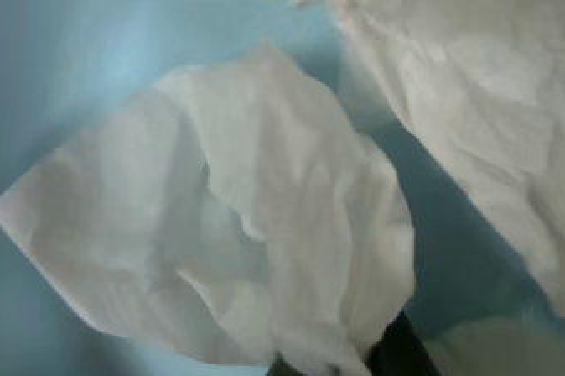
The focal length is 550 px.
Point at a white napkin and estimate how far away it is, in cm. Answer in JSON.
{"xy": [208, 220], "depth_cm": 9.0}
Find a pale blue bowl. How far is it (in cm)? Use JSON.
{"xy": [99, 0], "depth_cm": 8.9}
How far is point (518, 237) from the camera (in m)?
0.09
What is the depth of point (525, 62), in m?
0.08
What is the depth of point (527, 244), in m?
0.09
